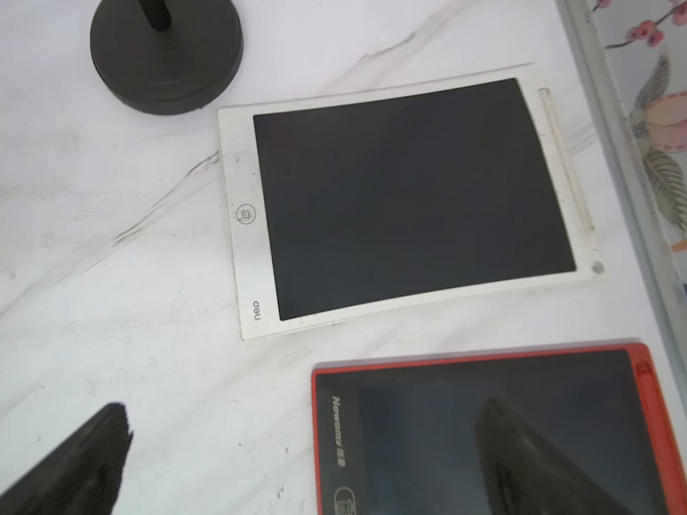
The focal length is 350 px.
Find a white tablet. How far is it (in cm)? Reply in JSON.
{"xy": [403, 198], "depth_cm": 25.2}
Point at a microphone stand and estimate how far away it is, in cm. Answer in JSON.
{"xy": [165, 42], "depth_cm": 25.6}
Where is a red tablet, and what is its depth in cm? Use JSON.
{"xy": [499, 444], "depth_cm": 8.7}
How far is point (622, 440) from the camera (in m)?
0.220
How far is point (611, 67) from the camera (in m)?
0.335
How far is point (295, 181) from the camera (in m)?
0.251
